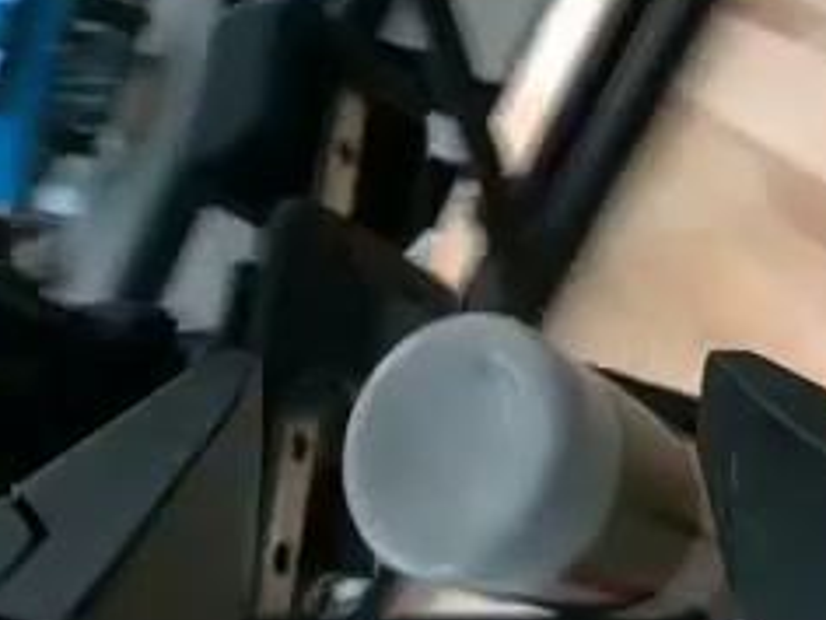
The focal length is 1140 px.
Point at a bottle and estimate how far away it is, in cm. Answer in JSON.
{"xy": [488, 457], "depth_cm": 13.3}
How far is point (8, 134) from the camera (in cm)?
100.8
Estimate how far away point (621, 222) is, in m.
0.58
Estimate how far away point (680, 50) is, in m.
0.57
